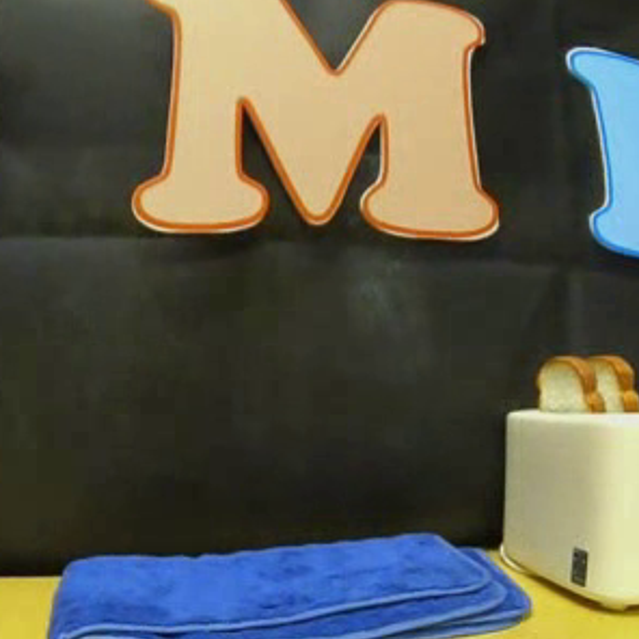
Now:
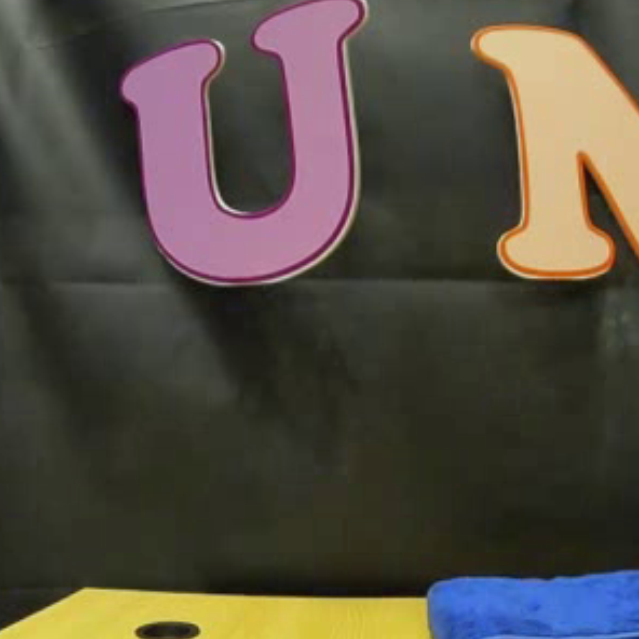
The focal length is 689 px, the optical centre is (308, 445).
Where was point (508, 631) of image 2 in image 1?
[113, 619]
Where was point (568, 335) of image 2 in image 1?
[218, 294]
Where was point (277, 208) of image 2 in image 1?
out of view
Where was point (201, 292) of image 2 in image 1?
out of view
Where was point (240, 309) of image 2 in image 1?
out of view
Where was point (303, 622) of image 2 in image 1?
out of view
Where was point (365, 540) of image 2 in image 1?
[2, 517]
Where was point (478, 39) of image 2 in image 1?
out of view
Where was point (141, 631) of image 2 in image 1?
out of view
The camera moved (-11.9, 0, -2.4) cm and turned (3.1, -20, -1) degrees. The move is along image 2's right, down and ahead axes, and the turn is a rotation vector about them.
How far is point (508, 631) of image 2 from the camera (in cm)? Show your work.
Match in image 1: (113, 619)
Lens distortion: too large to triangulate
Depth ≈ 46.8 cm
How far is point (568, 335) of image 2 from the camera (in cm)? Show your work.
Match in image 1: (218, 294)
Lens distortion: too large to triangulate
Depth ≈ 60.8 cm
